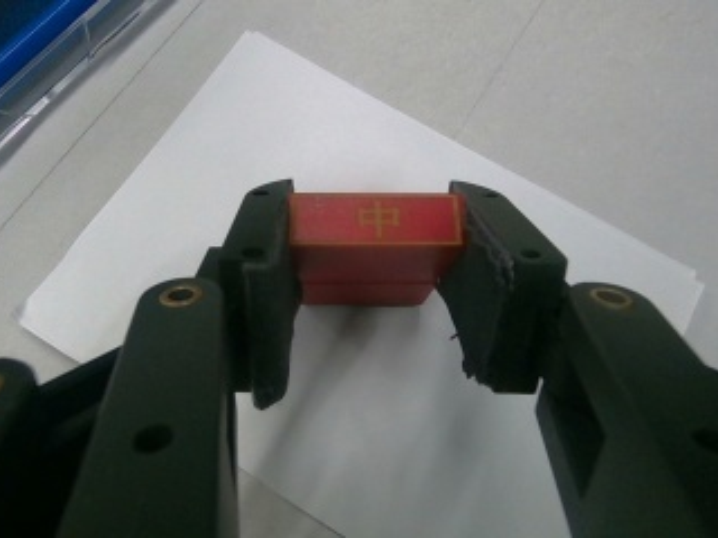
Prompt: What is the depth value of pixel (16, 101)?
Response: It's 0.130 meters away.

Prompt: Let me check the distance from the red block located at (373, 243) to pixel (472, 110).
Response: I'd say 0.084 meters.

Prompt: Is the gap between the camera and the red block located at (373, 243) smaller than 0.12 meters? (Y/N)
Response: Y.

